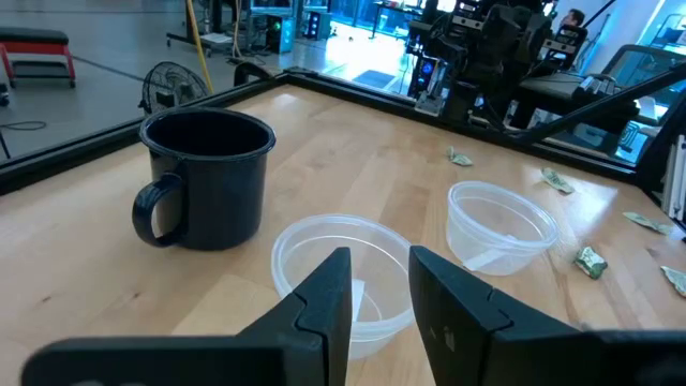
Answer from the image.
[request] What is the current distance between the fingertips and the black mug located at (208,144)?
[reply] 26.5 cm
